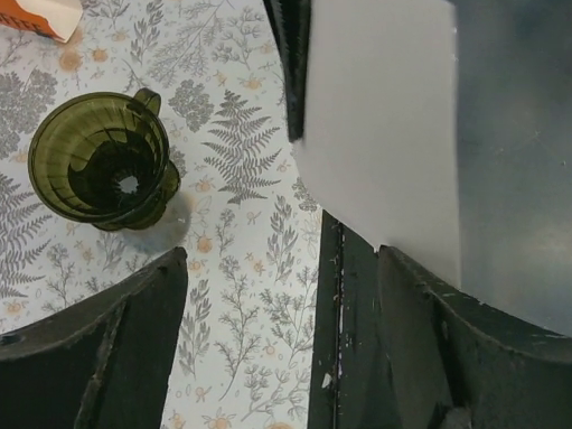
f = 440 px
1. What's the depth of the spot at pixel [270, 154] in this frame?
22.1 inches
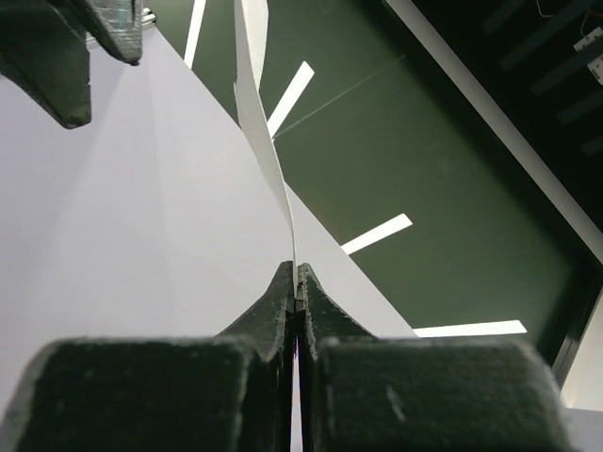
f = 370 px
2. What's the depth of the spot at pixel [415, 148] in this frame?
51.5 inches
